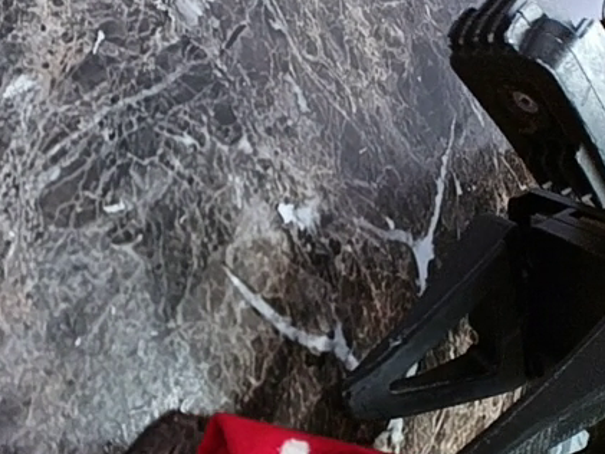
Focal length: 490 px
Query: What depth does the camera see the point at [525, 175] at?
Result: 32.7 cm.
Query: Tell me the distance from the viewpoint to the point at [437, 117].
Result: 25.1 cm.
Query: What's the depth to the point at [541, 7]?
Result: 9.1 cm.
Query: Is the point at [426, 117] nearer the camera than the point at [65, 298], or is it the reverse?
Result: The point at [65, 298].
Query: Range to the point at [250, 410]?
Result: 12.8 cm.
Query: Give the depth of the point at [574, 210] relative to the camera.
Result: 14.4 cm.
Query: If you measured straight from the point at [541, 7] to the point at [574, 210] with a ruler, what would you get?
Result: 7.6 cm.
